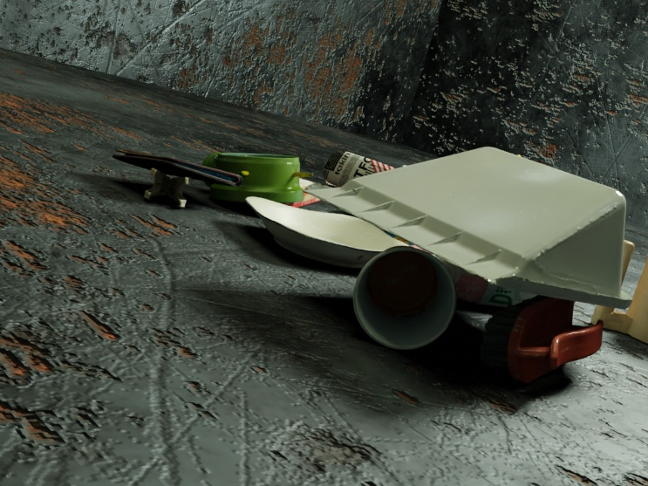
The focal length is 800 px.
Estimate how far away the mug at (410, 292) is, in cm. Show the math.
Endpoints: (352, 299), (456, 299)
Physical span ≈ 8.6 cm
Span in pixels = 456 − 352 = 104 px
Depth = focal length × physical span ÷ span in pixels = 800 × 8.6 ÷ 104 = 66.2 cm
